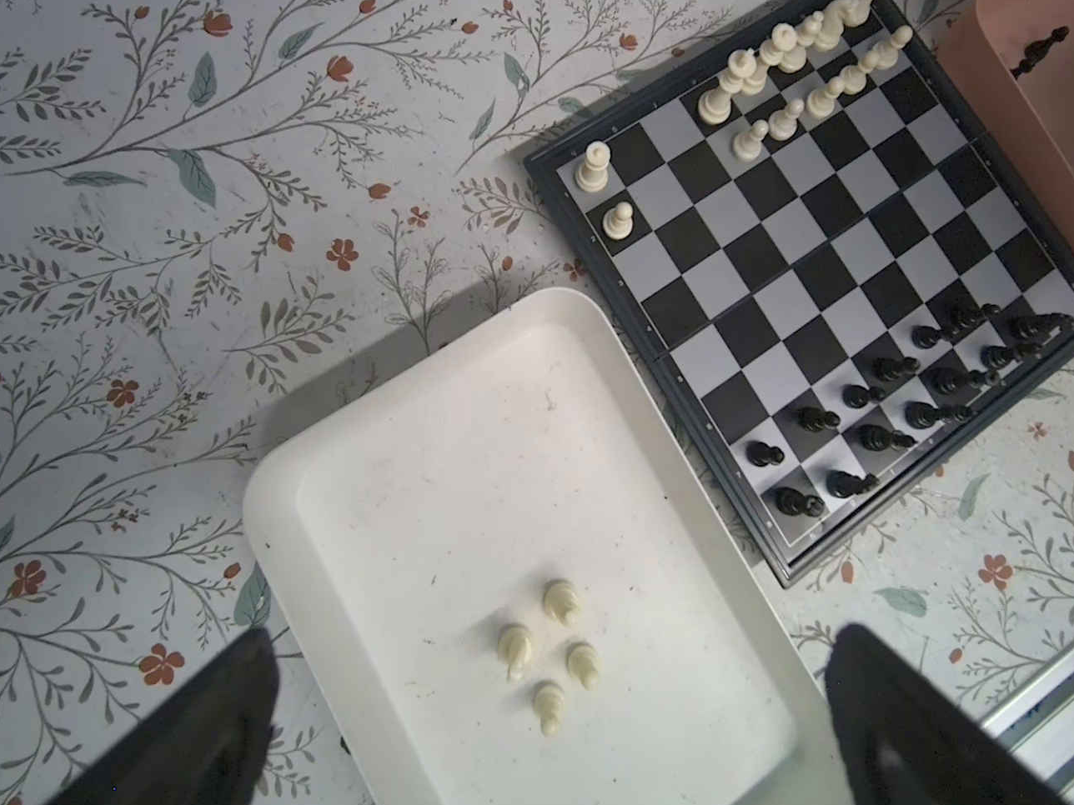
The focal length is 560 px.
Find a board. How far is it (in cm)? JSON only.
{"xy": [781, 266], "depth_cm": 30.8}
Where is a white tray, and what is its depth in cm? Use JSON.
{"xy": [504, 471], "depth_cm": 29.5}
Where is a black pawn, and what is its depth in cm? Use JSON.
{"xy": [765, 453], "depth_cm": 27.6}
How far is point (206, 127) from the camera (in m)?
0.316
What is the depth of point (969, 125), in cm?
33.3
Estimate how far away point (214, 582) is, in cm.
27.8
